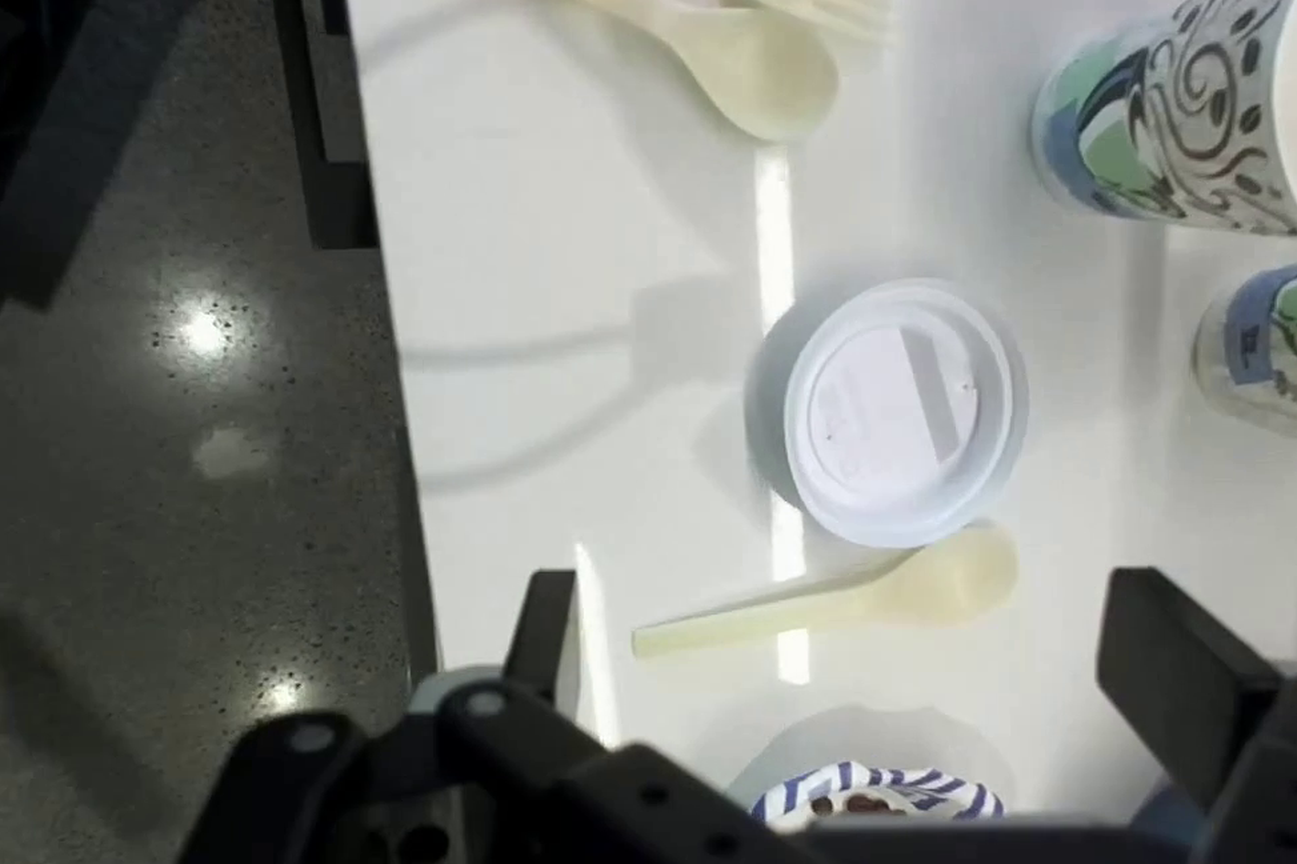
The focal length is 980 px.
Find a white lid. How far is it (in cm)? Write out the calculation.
Location: (900, 414)
Edges: (904, 279), (904, 548)
Apparent size = 548 - 279 = 269 px
True size ≈ 9.6 cm
Depth = focal length * true size / apparent size = 980 * 9.6 / 269 = 35.0 cm
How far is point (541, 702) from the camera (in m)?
0.120
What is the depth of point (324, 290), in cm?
117.7
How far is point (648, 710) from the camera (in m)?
0.355
